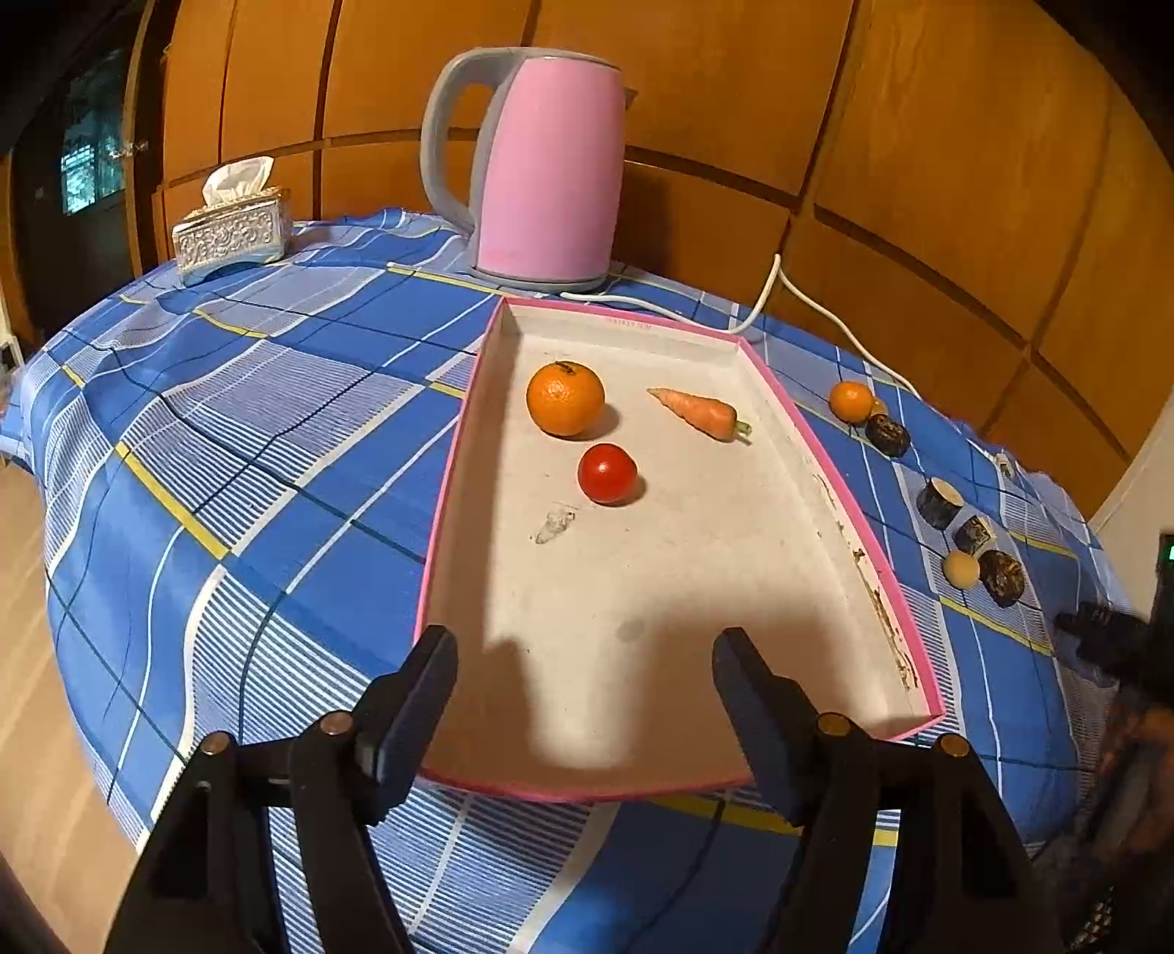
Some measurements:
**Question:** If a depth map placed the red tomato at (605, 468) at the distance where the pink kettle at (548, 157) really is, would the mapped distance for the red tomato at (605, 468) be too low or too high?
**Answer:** too high

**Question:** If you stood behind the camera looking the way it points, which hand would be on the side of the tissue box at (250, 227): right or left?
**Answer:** left

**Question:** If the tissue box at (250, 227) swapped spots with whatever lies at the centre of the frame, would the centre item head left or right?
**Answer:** left

